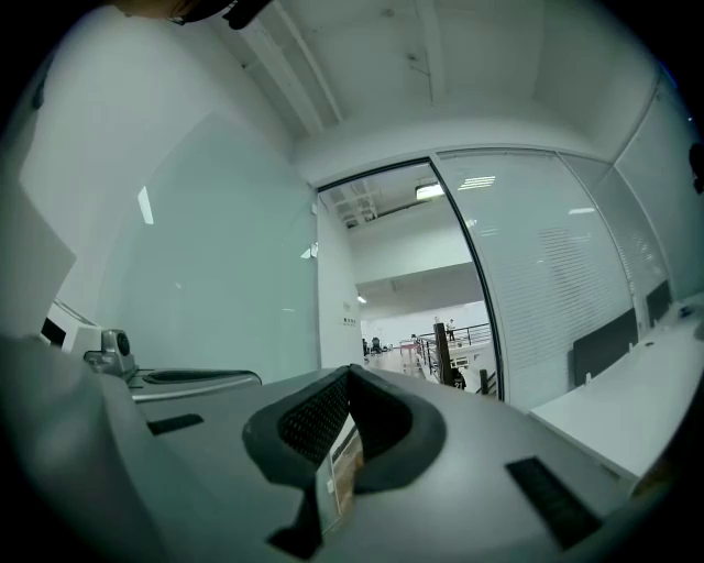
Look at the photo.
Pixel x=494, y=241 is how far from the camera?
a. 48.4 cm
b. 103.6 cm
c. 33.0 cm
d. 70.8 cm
d
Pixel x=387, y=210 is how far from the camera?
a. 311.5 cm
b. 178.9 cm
a
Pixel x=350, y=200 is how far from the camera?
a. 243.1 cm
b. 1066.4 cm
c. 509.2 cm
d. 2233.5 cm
a
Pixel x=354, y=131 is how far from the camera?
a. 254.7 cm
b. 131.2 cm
b
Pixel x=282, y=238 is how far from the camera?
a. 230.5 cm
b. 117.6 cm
b
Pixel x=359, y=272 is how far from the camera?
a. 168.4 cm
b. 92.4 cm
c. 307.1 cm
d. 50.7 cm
c
